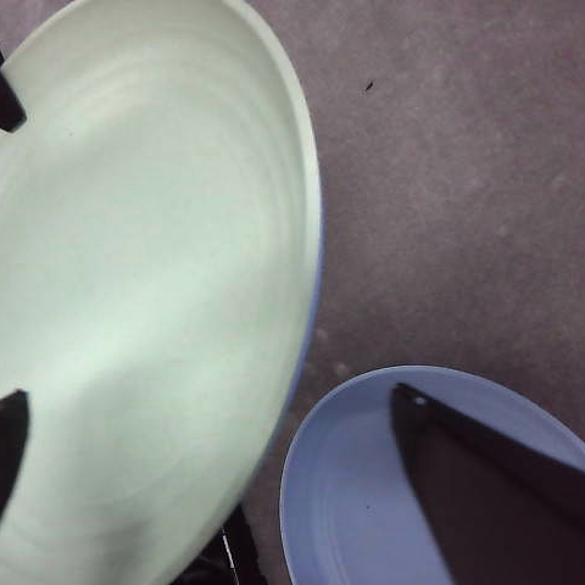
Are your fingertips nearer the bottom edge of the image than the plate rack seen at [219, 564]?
No.
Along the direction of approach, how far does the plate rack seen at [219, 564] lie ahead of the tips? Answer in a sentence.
Moving straight along its axis, the tool tip reaches the level of the plate rack seen at [219, 564] after 19.2 centimeters.
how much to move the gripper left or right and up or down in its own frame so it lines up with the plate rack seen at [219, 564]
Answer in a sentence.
The alignment correction needed for the plate rack seen at [219, 564] in the end effector's frame is 0.7 centimeters right and 25.2 centimeters down.
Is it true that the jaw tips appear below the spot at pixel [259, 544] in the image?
No.
